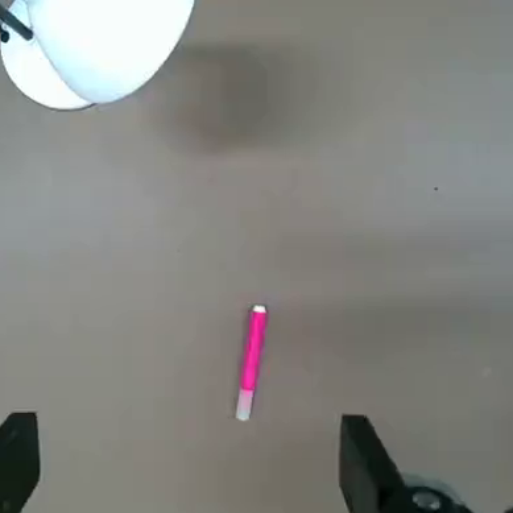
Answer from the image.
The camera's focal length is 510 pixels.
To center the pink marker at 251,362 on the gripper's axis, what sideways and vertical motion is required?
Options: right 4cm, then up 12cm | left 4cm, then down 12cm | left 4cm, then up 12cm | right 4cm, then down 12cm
right 4cm, then down 12cm
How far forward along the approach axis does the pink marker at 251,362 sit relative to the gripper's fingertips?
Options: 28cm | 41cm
41cm
